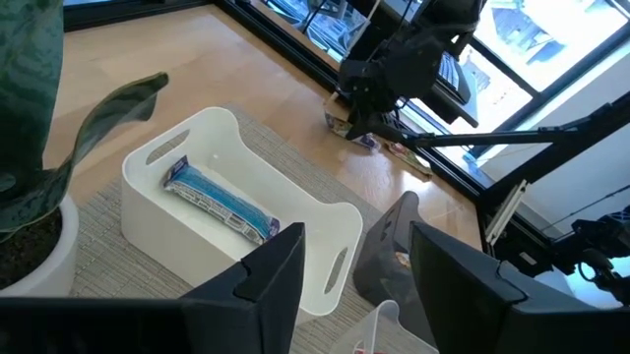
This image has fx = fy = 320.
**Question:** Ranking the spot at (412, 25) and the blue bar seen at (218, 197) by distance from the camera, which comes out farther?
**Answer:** The spot at (412, 25) is farther.

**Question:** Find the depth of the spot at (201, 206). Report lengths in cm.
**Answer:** Estimated at 32.3 cm.

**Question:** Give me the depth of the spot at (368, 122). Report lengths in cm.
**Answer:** Maybe 55.0 cm.

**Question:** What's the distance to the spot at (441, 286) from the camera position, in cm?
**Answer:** 8.0 cm from the camera.

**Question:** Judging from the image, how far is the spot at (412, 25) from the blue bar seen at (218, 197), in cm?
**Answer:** Estimated: 35.7 cm.

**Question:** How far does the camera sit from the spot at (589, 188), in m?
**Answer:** 3.057 m from the camera.

